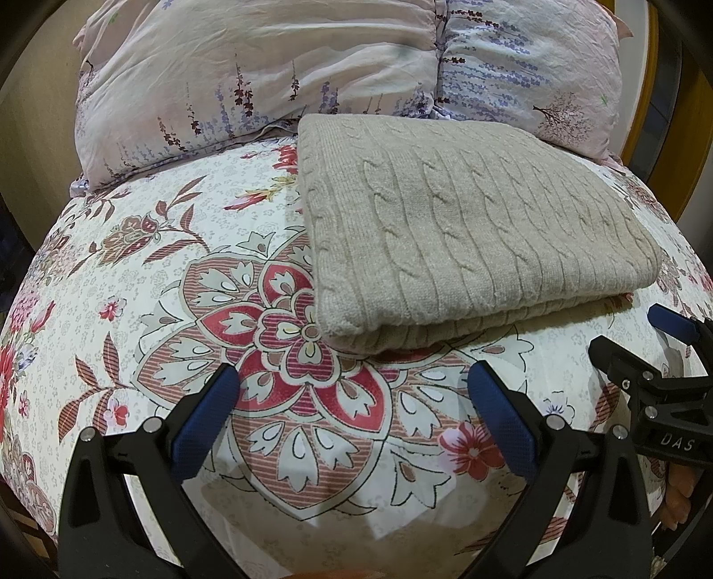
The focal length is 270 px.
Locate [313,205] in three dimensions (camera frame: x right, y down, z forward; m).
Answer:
(-0.018, -0.037, 0.114)

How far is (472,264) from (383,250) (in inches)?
1.45

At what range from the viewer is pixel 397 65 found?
0.748 feet

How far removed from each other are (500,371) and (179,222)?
0.789ft

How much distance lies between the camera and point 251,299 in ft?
0.446

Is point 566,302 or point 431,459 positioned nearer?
point 431,459

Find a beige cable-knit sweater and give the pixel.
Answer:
(468, 227)

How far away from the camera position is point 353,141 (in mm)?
133

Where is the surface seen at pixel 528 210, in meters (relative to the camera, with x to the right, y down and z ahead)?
(0.092, -0.043, 0.120)

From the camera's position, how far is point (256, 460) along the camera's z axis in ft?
0.291

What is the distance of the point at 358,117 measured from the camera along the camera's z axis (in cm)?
16.5

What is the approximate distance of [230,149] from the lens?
0.860 ft

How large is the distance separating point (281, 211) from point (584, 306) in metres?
0.214

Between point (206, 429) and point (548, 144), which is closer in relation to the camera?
point (206, 429)

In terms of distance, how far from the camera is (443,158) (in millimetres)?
123

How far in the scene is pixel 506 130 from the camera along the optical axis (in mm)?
192

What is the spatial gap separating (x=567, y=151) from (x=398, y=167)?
0.439m

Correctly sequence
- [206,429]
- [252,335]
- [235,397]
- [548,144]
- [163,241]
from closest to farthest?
[206,429], [235,397], [252,335], [163,241], [548,144]
